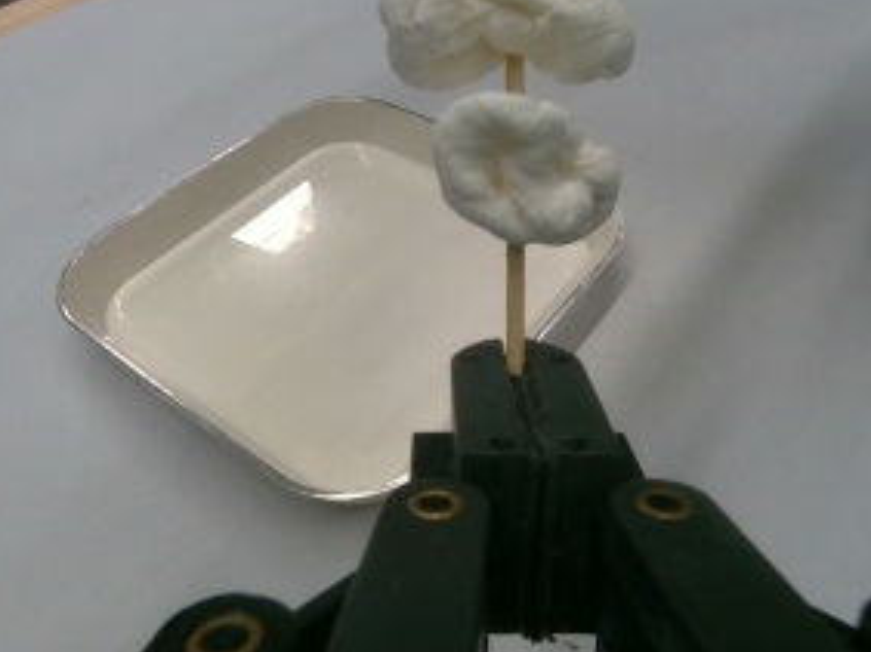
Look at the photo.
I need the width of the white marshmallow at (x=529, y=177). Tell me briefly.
Around 2.7 cm across.
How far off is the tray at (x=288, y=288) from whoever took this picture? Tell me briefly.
Close to 23.7 cm.
